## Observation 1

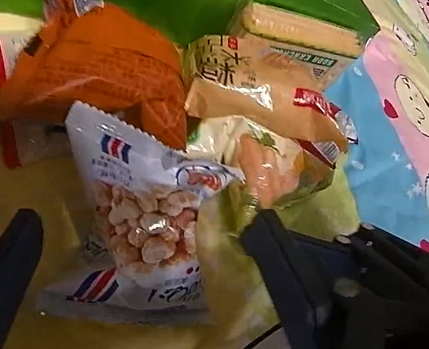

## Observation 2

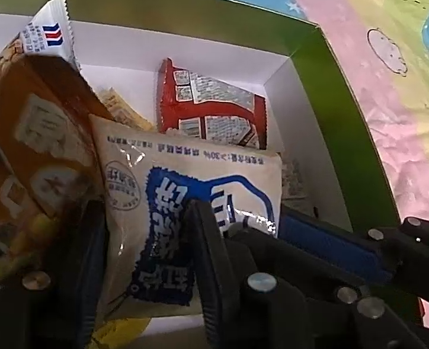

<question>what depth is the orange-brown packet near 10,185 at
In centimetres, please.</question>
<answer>I'd say 9.5 cm.</answer>
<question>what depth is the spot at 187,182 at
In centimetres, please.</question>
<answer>The spot at 187,182 sits about 12.5 cm away.</answer>
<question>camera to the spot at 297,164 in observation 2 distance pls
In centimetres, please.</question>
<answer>About 24.7 cm.</answer>
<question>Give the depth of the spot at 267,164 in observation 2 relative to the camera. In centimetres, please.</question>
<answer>It's roughly 14.5 cm from the lens.</answer>
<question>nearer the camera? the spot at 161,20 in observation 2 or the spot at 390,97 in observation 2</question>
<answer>The nearer one is the spot at 161,20 in observation 2.</answer>
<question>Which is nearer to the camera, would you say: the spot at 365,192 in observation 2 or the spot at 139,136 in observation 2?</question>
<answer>That would be the spot at 139,136 in observation 2.</answer>
